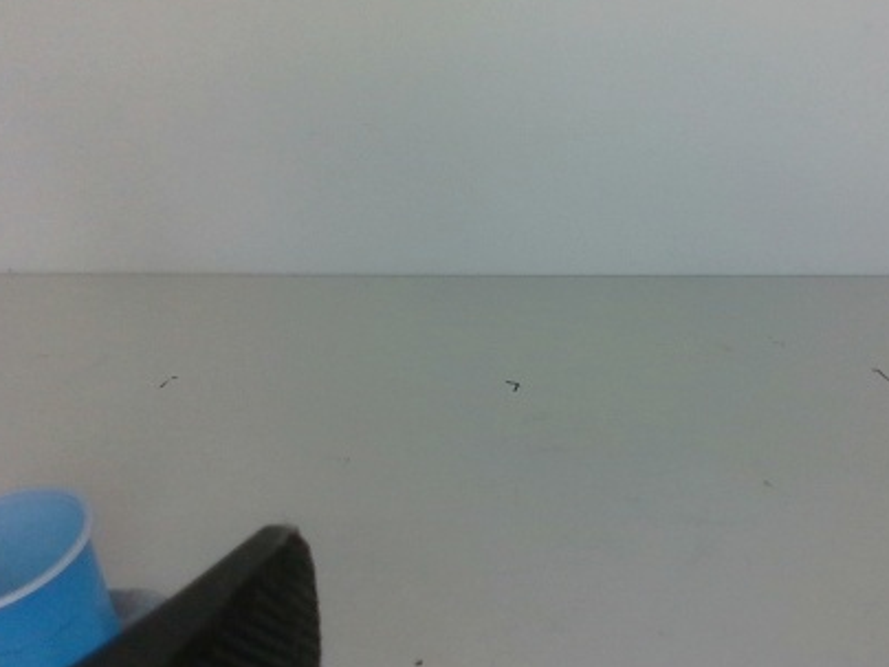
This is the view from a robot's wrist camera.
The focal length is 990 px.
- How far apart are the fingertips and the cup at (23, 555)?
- About 372 millimeters.
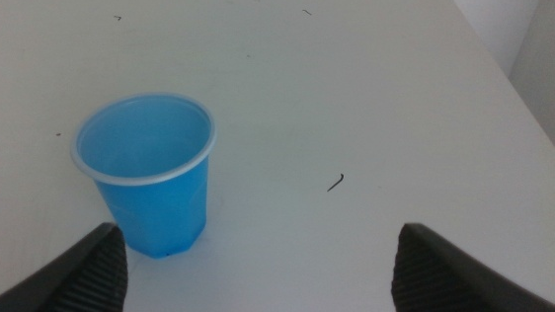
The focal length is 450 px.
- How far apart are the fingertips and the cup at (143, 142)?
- About 163 millimeters.
